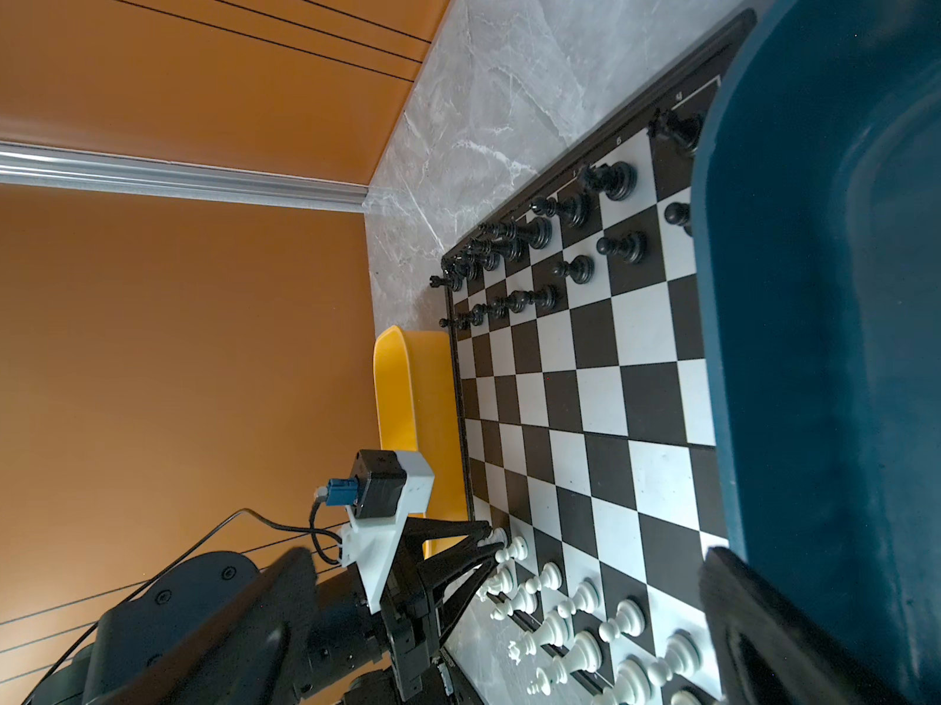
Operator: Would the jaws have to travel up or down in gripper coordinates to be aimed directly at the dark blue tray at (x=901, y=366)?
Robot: up
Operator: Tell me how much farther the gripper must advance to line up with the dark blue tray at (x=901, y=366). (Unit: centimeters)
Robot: 4.9
